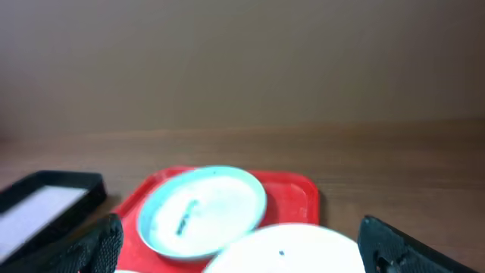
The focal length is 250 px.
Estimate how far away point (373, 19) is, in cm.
48.6
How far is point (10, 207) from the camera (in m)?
0.45
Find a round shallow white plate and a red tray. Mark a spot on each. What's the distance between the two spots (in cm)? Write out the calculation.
Round shallow white plate: at (204, 208), depth ≈ 38.0 cm
Red tray: at (292, 192), depth ≈ 39.5 cm
Gap across the image ≈ 14.0 cm
Depth gap = 39.5 − 38.0 = 1.5 cm
Straight-line distance = √(gap across the image² + depth gap²) = √(14.0² + 1.5²) = 14.1 cm
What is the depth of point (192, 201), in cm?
40.0
